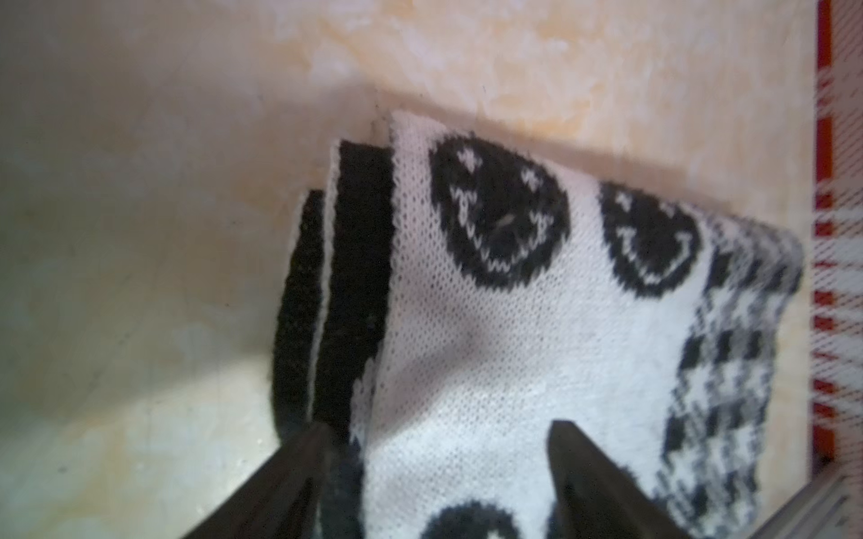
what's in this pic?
A folded black and white knit item with smiley faces and a checked section, lying on a mottled surface with two dark gripper tips at the bottom edge.
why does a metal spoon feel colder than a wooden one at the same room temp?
Metal conducts heat away from your hand faster than wood does.
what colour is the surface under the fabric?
It's a mottled cream or beige.
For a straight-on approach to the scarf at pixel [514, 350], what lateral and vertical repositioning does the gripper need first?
right by 3.3 centimetres, then up by 0.3 centimetres
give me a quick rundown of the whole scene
A folded knit textile with a smiley face pattern sits on a pale, marbled surface, with two blurry dark gripper tips in front of it. Along the right edge there's something with red and white stripes, plus a greyish bar-like object in the lower right corner. The image is a bit soft overall.
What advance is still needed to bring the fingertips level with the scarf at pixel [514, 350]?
3.4 centimetres
